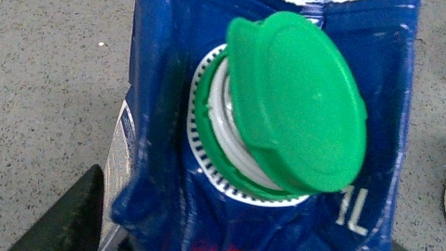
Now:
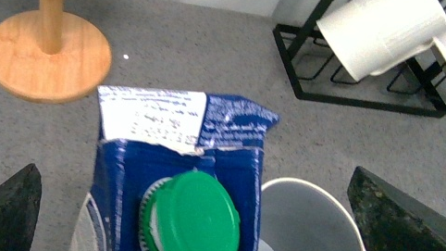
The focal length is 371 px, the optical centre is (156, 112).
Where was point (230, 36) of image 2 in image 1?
out of view
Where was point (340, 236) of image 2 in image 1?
out of view
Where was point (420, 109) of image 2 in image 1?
out of view
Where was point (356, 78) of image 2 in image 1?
out of view
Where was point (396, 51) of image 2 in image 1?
out of view
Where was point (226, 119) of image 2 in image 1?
moved
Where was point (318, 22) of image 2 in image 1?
out of view
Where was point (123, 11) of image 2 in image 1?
out of view
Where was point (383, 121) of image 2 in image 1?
out of view
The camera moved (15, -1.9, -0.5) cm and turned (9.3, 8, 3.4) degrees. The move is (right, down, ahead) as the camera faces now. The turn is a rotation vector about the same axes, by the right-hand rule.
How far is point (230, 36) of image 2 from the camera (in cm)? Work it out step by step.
In image 1: out of view, so can't triangulate
Depth ~ 51.2 cm
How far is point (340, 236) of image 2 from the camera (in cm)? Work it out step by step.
In image 1: out of view, so can't triangulate
Depth ~ 25.0 cm
